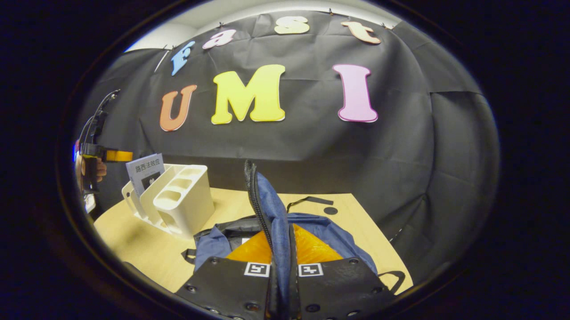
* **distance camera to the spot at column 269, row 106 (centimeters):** 53.5
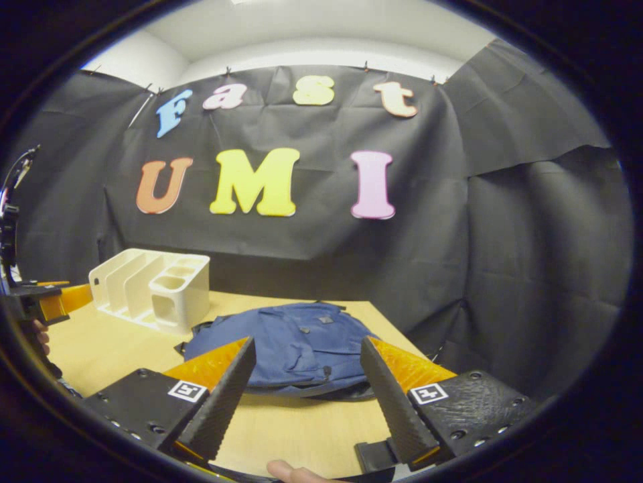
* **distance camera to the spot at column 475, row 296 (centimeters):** 66.3
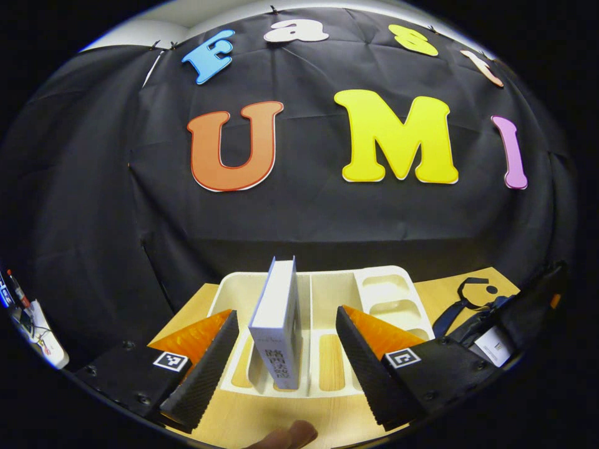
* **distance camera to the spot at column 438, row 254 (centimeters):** 47.6
